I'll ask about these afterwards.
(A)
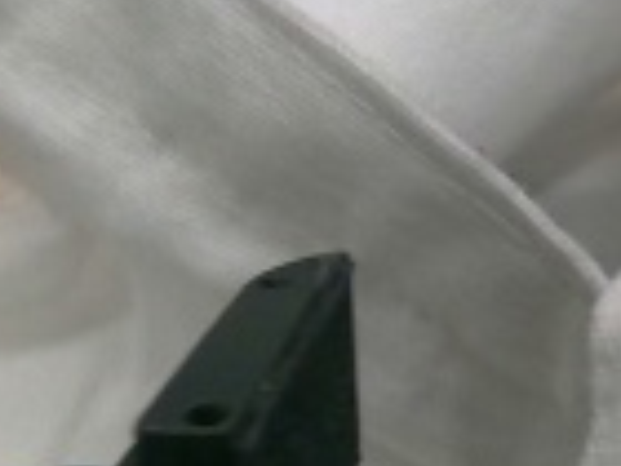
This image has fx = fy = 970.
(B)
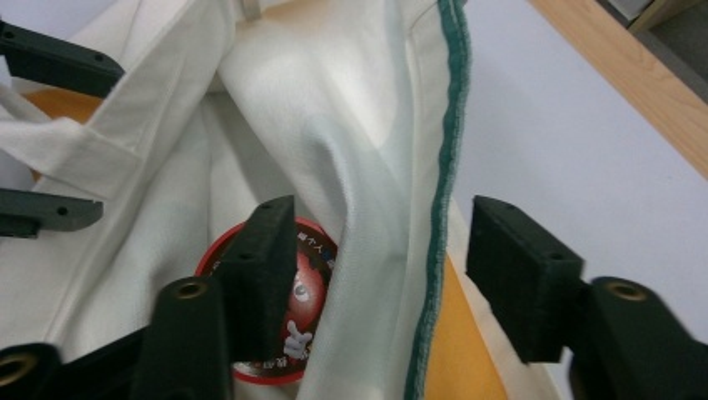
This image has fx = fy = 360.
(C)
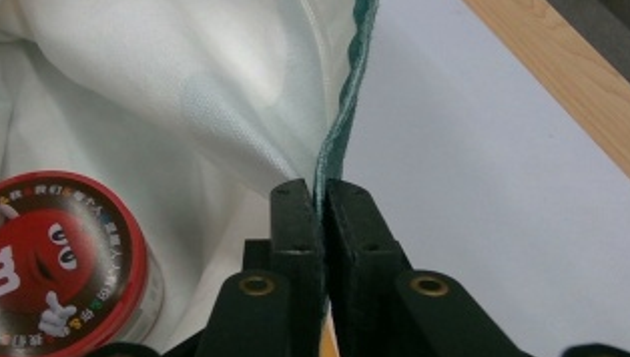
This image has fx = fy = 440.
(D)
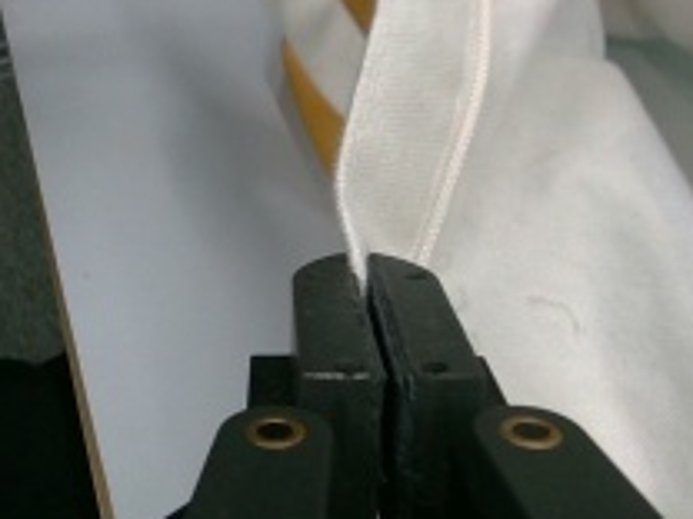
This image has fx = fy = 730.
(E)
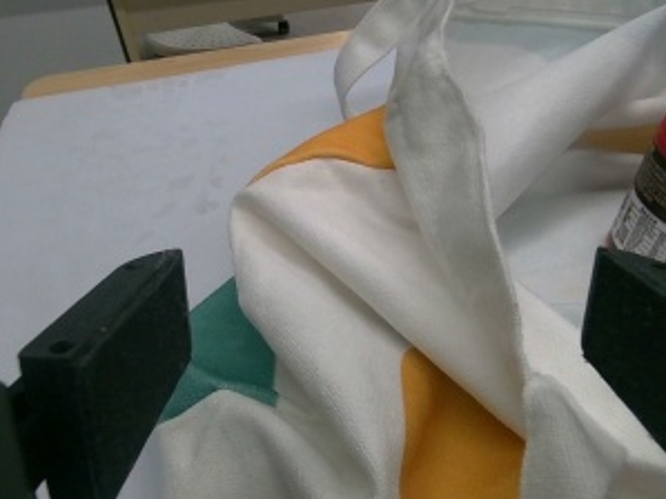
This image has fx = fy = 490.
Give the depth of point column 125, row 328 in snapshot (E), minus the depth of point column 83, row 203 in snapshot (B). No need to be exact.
-42mm

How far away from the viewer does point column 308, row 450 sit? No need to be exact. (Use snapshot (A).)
81mm

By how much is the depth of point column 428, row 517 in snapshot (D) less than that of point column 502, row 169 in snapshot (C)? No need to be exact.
197mm

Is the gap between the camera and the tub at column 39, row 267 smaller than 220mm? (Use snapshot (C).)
yes

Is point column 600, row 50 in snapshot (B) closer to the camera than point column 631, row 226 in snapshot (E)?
no

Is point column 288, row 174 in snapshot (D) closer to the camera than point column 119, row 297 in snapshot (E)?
no

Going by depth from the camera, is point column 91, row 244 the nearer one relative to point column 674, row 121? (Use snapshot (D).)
yes

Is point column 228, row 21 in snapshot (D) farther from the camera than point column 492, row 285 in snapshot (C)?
yes

